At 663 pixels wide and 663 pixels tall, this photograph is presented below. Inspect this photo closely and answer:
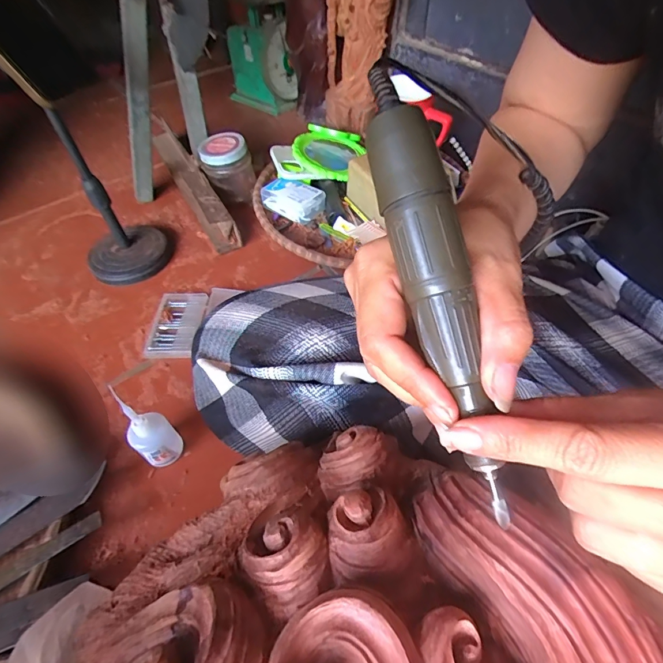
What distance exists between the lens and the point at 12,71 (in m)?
0.359

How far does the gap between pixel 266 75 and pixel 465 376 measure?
33.25 inches

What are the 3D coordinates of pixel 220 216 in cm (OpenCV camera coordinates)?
(-15.3, -15.9, 55.7)

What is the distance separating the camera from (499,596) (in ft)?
0.495

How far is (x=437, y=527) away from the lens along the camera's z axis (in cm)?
17.5

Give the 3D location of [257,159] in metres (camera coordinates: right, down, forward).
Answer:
(-0.128, -0.296, 0.696)

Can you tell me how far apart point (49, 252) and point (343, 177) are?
44.5 centimetres

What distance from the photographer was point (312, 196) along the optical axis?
23.15 inches

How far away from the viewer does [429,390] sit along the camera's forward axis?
0.514 ft

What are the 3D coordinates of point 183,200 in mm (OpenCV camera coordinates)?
(-242, -214, 659)

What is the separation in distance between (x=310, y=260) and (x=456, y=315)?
1.403ft

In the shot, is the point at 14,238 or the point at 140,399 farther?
the point at 14,238

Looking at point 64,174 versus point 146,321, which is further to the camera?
point 64,174

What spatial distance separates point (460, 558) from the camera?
16.2 cm

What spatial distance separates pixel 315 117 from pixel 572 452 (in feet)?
2.720

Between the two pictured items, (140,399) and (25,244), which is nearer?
(140,399)

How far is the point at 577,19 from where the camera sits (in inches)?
8.82

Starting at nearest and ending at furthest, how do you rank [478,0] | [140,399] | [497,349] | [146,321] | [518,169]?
1. [497,349]
2. [518,169]
3. [140,399]
4. [146,321]
5. [478,0]

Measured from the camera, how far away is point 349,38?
0.621 metres

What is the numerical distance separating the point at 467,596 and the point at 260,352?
0.183 m

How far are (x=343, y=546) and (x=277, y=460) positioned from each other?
64 millimetres

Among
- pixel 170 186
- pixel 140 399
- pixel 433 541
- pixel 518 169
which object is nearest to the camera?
pixel 433 541

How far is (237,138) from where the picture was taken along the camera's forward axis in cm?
60.4
